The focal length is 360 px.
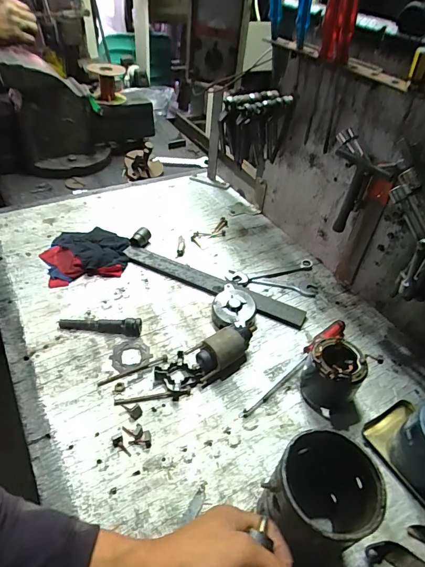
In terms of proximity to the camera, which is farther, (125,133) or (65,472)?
(125,133)

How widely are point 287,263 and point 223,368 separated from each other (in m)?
0.299

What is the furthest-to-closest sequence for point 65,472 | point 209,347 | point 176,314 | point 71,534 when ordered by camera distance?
point 176,314 → point 209,347 → point 65,472 → point 71,534

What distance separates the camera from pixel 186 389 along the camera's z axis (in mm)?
512

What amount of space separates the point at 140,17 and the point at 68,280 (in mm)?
2016

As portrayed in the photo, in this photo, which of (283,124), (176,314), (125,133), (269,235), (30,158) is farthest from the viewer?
(125,133)

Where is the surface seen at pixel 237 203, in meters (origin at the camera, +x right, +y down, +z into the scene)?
(0.062, -0.198, 0.901)

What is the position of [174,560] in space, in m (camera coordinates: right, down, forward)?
(-0.026, 0.191, 0.252)

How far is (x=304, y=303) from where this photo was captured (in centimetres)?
66.4

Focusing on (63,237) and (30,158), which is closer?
(63,237)

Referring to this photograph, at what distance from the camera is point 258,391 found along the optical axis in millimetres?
522

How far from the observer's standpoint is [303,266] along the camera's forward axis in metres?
0.735

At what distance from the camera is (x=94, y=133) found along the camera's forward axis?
101.0 centimetres

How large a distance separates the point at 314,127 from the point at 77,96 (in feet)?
2.020

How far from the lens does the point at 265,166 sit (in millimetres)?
797

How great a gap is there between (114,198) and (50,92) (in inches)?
10.93

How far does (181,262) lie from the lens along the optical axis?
0.729 m

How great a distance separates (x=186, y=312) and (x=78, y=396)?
0.214 metres

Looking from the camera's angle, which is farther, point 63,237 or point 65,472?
point 63,237

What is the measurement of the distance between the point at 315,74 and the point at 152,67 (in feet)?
5.262

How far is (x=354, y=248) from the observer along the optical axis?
2.142ft

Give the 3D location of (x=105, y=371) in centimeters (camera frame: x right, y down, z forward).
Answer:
(-15.5, 12.8, 52.8)

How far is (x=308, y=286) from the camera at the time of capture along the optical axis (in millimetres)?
695
